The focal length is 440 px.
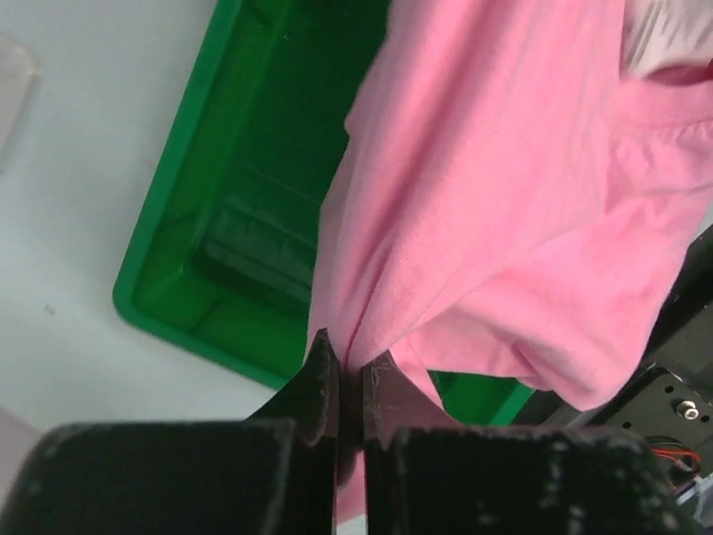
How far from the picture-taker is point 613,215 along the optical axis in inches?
8.69

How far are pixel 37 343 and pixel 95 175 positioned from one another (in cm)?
15.1

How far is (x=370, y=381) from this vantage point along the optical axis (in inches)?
3.52

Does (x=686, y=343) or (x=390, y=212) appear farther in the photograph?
(x=686, y=343)

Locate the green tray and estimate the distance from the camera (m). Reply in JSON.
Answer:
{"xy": [246, 223], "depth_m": 0.295}

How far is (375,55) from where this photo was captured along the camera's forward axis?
26.0cm

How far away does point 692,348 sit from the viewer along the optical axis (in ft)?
1.043

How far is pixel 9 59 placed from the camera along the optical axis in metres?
0.258

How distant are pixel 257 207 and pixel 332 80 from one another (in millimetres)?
94

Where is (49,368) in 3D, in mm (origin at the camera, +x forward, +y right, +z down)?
(346, -254, 80)

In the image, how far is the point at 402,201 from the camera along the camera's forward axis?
0.122m

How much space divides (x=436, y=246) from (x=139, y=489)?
3.83 inches

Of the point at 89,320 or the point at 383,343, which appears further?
the point at 89,320

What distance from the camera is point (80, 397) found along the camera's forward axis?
35.5 centimetres

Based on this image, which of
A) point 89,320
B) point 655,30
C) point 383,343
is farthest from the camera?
point 89,320

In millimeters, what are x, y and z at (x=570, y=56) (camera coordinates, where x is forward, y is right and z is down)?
(177, 85, -87)

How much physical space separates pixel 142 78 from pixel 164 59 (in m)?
0.019

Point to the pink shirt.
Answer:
(501, 201)

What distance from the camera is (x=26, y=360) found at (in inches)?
13.55
